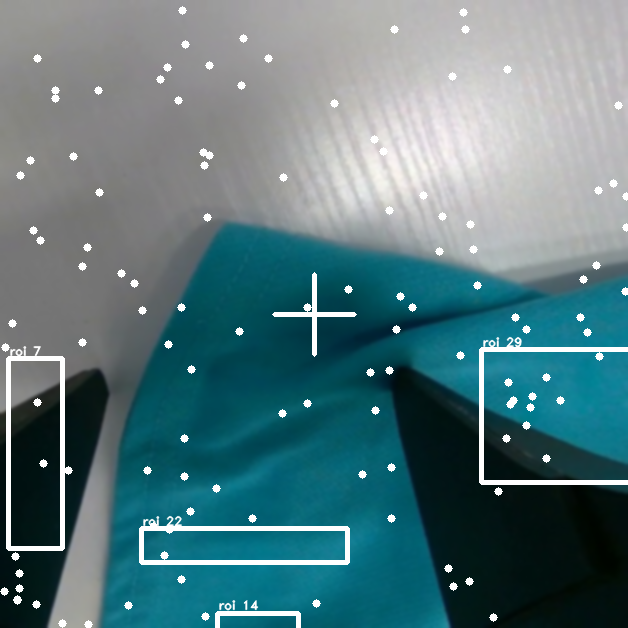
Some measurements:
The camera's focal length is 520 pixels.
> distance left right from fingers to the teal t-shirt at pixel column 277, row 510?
right by 10 mm
